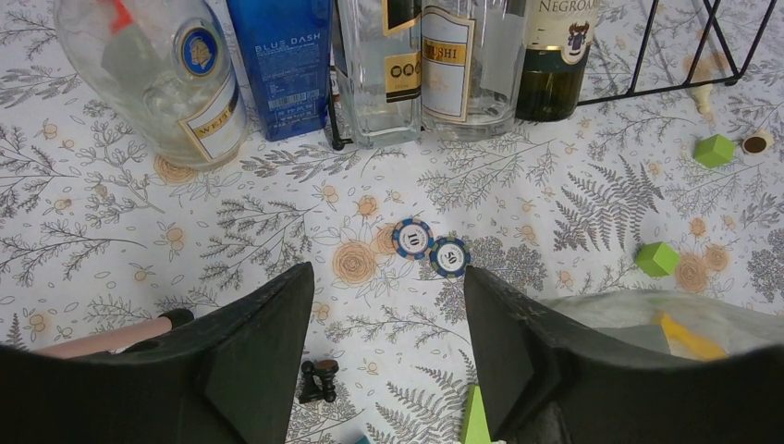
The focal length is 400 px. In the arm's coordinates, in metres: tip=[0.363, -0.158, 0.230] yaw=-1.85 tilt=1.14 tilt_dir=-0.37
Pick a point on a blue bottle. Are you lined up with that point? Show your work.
Blue bottle: at (281, 28)
Spot straight below the gripper: (344, 309)
Offset right in the picture ~ -0.055 m
Offset up in the picture ~ 0.154 m
Picture right, in the arm's axes = (cos(yaw), sin(yaw)) = (cos(-1.85), sin(-1.85)) = (-0.276, -0.961)
Picture up, in the arm's axes = (-sin(yaw), cos(yaw)) = (0.961, -0.276)
Move = offset right * picture right + offset up * picture up = -0.055 * (-0.276, -0.961) + 0.154 * (0.961, -0.276) = (0.163, 0.010) m
Goal = tip + move = (0.363, -0.158) + (0.163, 0.010) = (0.526, -0.148) m
Distance to move = sqrt(0.163**2 + 0.010**2) = 0.163 m
Lined up (within 0.02 m)? 0.163 >= 0.02, so no
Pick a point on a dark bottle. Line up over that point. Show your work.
Dark bottle: at (562, 20)
Spot straight below the gripper: (344, 309)
Offset right in the picture ~ 0.163 m
Offset up in the picture ~ 0.232 m
Picture right, in the arm's axes = (cos(yaw), sin(yaw)) = (cos(-1.85), sin(-1.85)) = (-0.276, -0.961)
Picture up, in the arm's axes = (-sin(yaw), cos(yaw)) = (0.961, -0.276)
Move = offset right * picture right + offset up * picture up = 0.163 * (-0.276, -0.961) + 0.232 * (0.961, -0.276) = (0.178, -0.221) m
Goal = tip + move = (0.363, -0.158) + (0.178, -0.221) = (0.541, -0.379) m
Distance to move = sqrt(0.178**2 + (-0.221)**2) = 0.284 m
Lined up before moving (within 0.02 m)? 0.284 >= 0.02, so no
